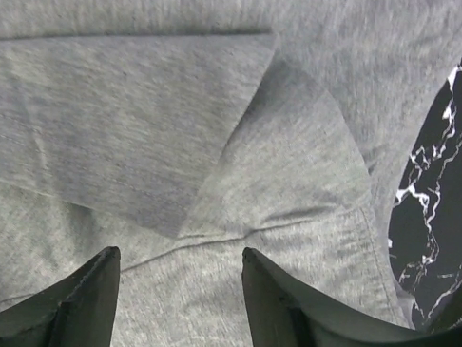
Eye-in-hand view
1. Ignoring left-right and up-down, how far ahead of the fingers along the approach axis is the grey cloth @ x=181, y=124? No need to be exact. Use a full sentence.
Ignoring sideways offset, the grey cloth @ x=181, y=124 is ahead of the fingertips along the approach axis by 0.03m.
2. gripper axis vs the grey cloth @ x=181, y=124: inside 0.019m? (Y/N)
N
